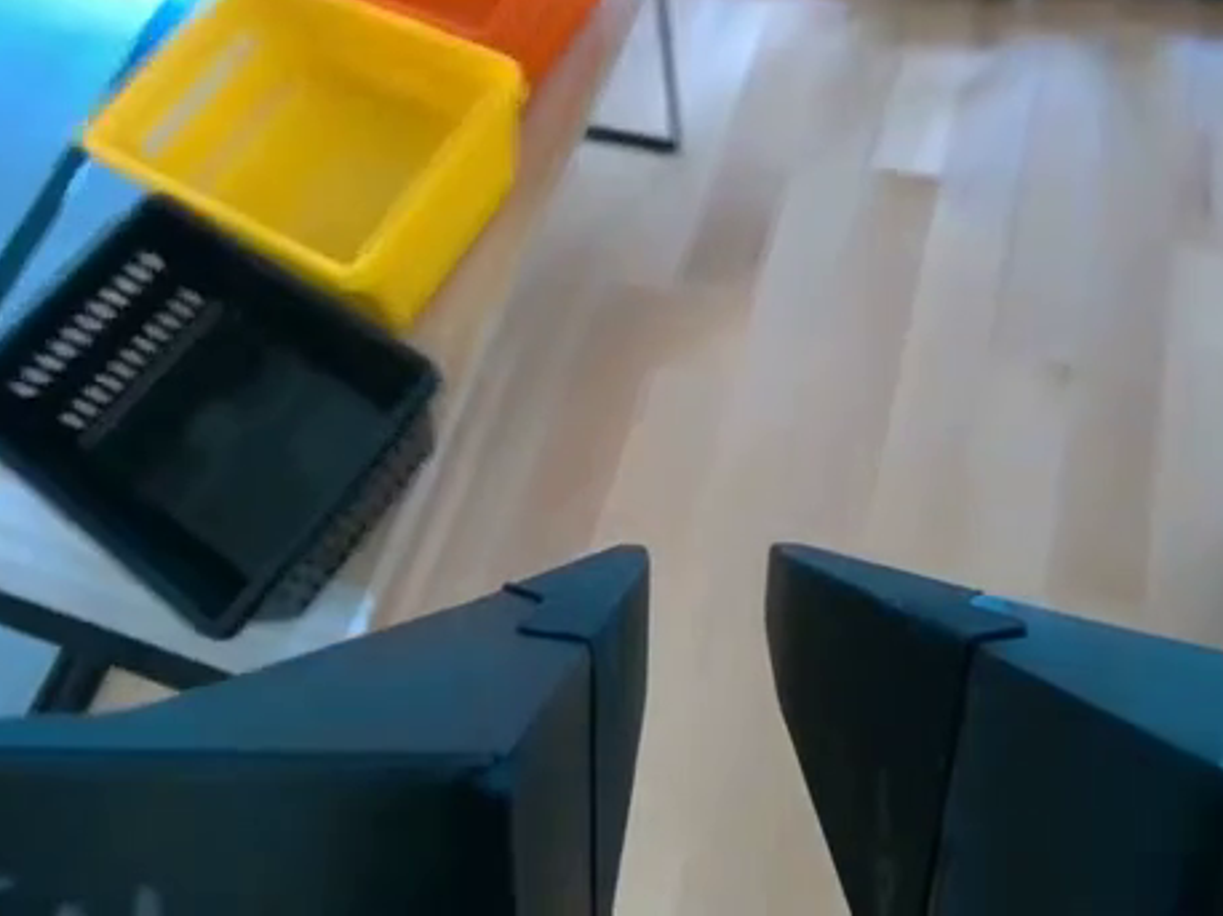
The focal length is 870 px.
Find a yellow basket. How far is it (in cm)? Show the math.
Pixel: (316, 116)
Edge pixels: (176, 35), (488, 215)
Size in the image = √((488 - 176)² + (215 - 35)²) = 360 px
Actual size ≈ 15.8 cm
Depth = focal length · actual size / size in the image = 870 · 15.8 / 360 = 38.2 cm
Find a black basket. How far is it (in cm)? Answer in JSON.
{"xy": [198, 404], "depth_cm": 37.4}
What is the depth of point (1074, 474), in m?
0.47
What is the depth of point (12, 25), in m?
1.96
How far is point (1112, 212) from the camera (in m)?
0.53
